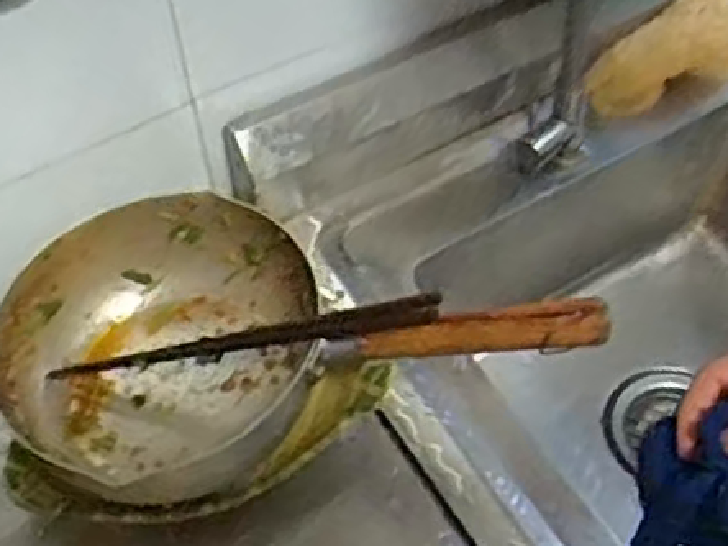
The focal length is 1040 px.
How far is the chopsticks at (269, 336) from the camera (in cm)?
63.7
